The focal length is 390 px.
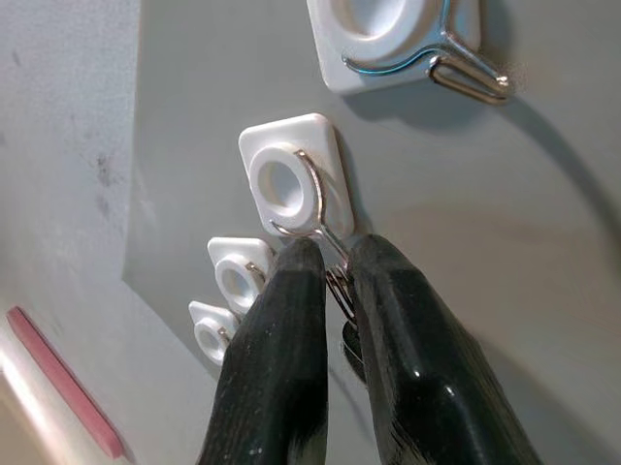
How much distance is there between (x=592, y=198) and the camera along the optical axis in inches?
3.23

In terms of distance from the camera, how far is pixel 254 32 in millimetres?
115

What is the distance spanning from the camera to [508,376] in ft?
0.36

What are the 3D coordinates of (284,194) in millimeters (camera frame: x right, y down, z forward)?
(-8, -12, 131)

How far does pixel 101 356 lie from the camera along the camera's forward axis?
422mm

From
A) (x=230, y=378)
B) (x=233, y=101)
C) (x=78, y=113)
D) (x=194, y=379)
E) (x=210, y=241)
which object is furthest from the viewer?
(x=194, y=379)

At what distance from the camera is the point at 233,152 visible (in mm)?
145

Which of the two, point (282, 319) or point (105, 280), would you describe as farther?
point (105, 280)

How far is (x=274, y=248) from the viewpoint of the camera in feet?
0.50

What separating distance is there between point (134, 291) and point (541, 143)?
26.5cm

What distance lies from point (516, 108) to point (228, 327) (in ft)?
0.53

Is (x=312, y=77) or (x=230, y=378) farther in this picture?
(x=312, y=77)

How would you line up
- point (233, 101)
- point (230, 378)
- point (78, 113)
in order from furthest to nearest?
point (78, 113) > point (233, 101) > point (230, 378)

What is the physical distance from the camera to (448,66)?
7.4 centimetres

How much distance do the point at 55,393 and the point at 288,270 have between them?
2.560 feet

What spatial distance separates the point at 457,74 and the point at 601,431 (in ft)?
0.31

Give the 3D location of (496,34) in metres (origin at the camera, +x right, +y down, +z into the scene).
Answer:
(0.037, -0.039, 0.079)

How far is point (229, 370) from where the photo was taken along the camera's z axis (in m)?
0.06

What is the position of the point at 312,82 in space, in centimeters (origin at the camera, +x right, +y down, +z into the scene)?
(0.1, -4.1, 11.0)

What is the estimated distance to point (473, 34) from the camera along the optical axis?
80 millimetres

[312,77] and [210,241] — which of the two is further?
[210,241]

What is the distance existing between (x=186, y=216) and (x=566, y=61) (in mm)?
156

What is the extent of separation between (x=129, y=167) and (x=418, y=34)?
0.17 metres
